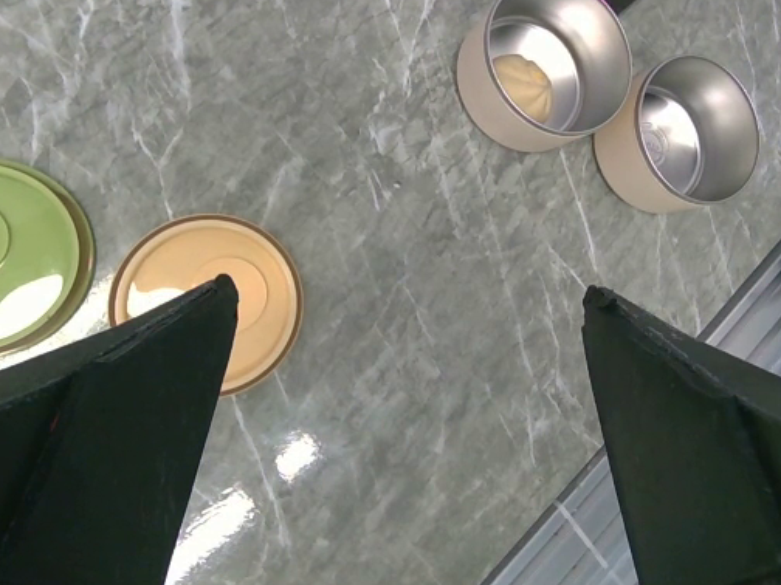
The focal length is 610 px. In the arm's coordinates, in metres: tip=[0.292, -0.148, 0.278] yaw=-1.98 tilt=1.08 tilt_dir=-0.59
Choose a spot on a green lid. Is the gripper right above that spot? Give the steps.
Green lid: at (8, 240)
Going straight down, the gripper lands at: (293, 314)
Offset right in the image ≈ -0.160 m
Offset up in the image ≈ 0.037 m
Image right, in the arm's axes = (cos(yaw), sin(yaw)) = (cos(-1.98), sin(-1.98)) = (-0.398, -0.917)
Image up, in the arm's axes = (-sin(yaw), cos(yaw)) = (0.917, -0.398)
Move = offset right · image right + offset up · image up = -0.160 · (-0.398, -0.917) + 0.037 · (0.917, -0.398) = (0.098, 0.132) m
Target = tip + move = (0.292, -0.148) + (0.098, 0.132) = (0.390, -0.016) m
Length of the move = √(0.098² + 0.132²) = 0.164 m
Lined up (within 0.02 m)? 0.164 ≥ 0.02, so no
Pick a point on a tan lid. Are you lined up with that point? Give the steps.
Tan lid: at (197, 248)
Going straight down, the gripper lands at: (293, 314)
Offset right in the image ≈ -0.060 m
Offset up in the image ≈ 0.040 m
Image right, in the arm's axes = (cos(yaw), sin(yaw)) = (cos(-1.98), sin(-1.98)) = (-0.398, -0.917)
Image up, in the arm's axes = (-sin(yaw), cos(yaw)) = (0.917, -0.398)
Move = offset right · image right + offset up · image up = -0.060 · (-0.398, -0.917) + 0.040 · (0.917, -0.398) = (0.061, 0.039) m
Target = tip + move = (0.292, -0.148) + (0.061, 0.039) = (0.353, -0.109) m
Length of the move = √(0.061² + 0.039²) = 0.072 m
Lined up (within 0.02 m)? 0.072 ≥ 0.02, so no
